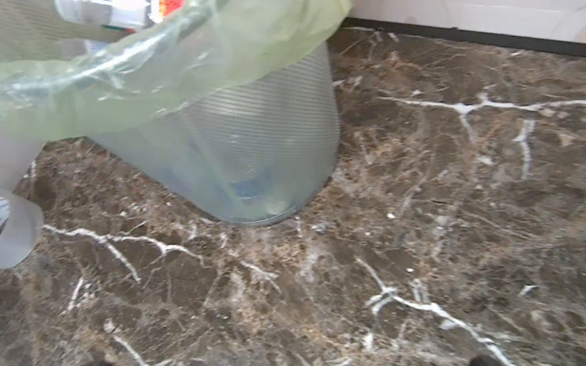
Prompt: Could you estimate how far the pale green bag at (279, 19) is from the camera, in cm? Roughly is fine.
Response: 20 cm

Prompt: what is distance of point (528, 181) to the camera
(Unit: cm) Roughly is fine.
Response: 37 cm

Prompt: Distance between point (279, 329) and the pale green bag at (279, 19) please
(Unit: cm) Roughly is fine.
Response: 29 cm

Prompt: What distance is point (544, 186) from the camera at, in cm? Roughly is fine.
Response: 37 cm

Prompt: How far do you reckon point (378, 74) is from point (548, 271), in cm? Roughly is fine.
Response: 28 cm

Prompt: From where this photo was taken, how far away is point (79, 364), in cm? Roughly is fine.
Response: 42 cm

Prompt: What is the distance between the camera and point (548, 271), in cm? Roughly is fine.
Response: 34 cm

